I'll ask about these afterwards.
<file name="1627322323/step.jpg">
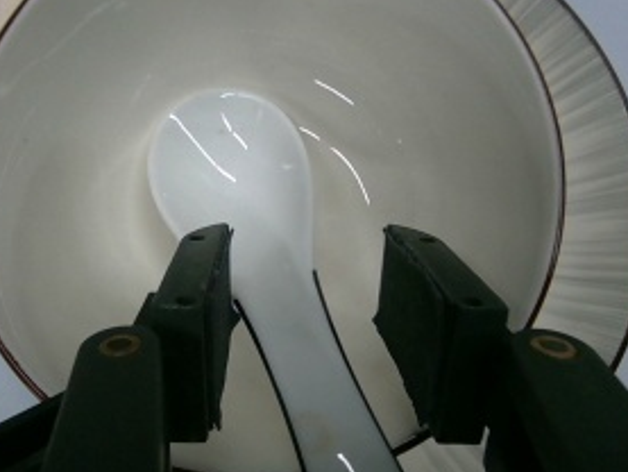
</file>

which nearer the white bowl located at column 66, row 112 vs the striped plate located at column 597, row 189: The white bowl.
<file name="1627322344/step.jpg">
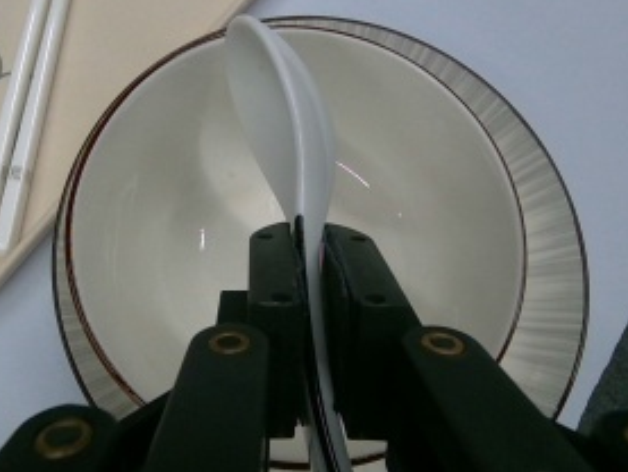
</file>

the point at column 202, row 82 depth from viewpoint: 14 cm.
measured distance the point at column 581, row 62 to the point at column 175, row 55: 21 cm.
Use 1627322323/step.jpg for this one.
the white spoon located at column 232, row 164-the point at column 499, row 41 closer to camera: The point at column 499, row 41.
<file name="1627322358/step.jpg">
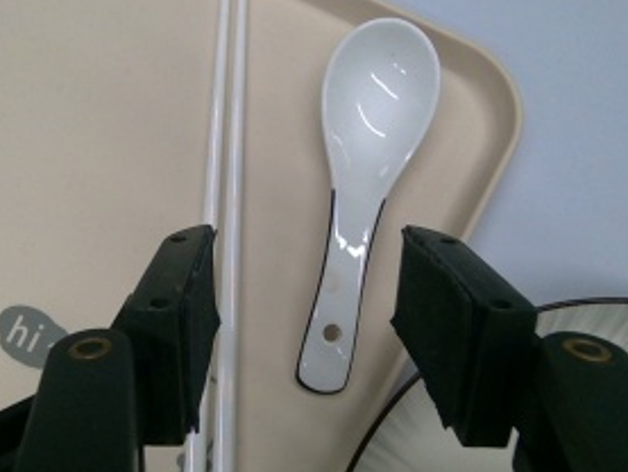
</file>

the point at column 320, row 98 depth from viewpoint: 20 cm.
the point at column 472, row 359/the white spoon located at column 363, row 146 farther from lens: The white spoon located at column 363, row 146.
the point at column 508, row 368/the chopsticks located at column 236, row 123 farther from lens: The chopsticks located at column 236, row 123.
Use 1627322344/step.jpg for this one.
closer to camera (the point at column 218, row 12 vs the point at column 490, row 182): The point at column 490, row 182.
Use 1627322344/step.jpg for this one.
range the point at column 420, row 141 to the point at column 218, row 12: 12 cm.
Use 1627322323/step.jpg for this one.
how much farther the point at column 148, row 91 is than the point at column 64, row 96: 2 cm.
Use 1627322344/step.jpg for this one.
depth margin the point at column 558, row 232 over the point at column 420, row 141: 4 cm.
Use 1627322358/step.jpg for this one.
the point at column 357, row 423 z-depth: 16 cm.
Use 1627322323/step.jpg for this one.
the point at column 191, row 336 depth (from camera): 7 cm.
